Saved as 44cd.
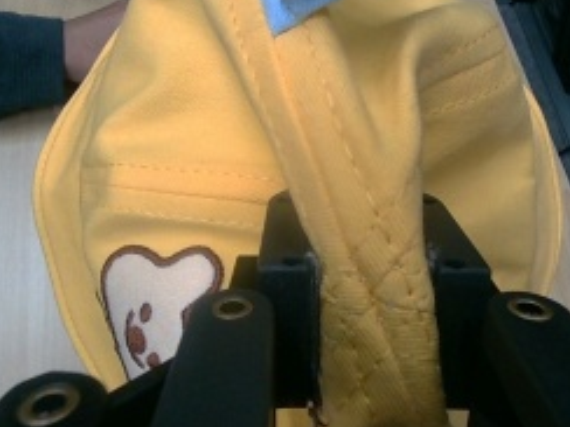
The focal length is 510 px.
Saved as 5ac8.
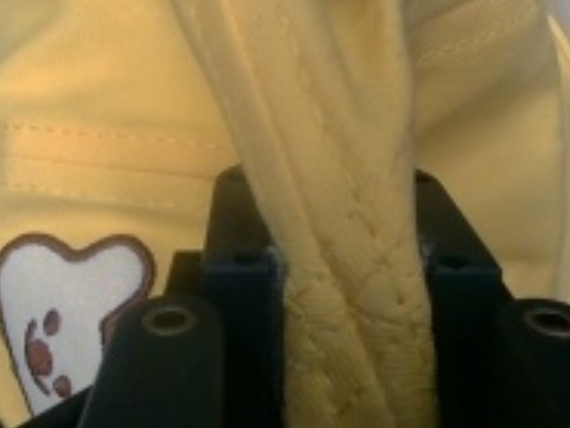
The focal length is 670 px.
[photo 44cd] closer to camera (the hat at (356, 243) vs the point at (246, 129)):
the hat at (356, 243)
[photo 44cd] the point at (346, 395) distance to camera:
8.3 cm
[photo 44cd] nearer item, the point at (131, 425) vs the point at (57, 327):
the point at (131, 425)
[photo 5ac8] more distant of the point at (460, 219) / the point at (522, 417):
the point at (460, 219)
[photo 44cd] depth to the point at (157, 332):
11.0 cm
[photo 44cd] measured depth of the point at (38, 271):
40.3 cm
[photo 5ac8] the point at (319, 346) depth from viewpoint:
8.2 cm
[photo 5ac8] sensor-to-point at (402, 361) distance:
8.1 cm
